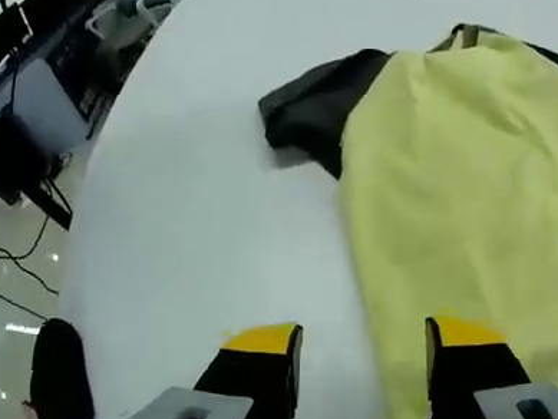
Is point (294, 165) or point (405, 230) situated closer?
point (405, 230)

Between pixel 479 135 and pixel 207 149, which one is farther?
pixel 207 149

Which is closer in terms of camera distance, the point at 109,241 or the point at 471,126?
the point at 471,126

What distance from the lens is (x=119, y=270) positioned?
0.762 ft

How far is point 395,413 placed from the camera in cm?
13.5

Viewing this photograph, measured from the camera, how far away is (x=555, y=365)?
111 mm

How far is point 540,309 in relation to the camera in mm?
133

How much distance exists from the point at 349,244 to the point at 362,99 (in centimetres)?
13.0

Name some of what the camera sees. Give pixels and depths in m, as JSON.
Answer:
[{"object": "white table", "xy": [188, 215], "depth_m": 0.241}, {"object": "yellow garment", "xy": [505, 201], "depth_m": 0.176}, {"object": "black sleeve", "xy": [310, 104], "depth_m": 0.240}]

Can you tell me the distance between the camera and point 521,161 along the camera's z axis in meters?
0.19

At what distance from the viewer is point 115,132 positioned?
0.34 meters

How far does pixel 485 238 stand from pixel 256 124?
217 mm

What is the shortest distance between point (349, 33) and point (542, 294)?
0.36 metres

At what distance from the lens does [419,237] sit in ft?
0.60

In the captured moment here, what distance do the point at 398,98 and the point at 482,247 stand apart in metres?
0.14

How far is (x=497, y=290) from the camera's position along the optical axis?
14.9cm

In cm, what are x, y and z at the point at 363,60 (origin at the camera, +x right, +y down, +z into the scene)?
(7.6, -14.3, 25.9)

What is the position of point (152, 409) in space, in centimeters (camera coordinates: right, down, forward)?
(-3.4, 4.8, 5.8)
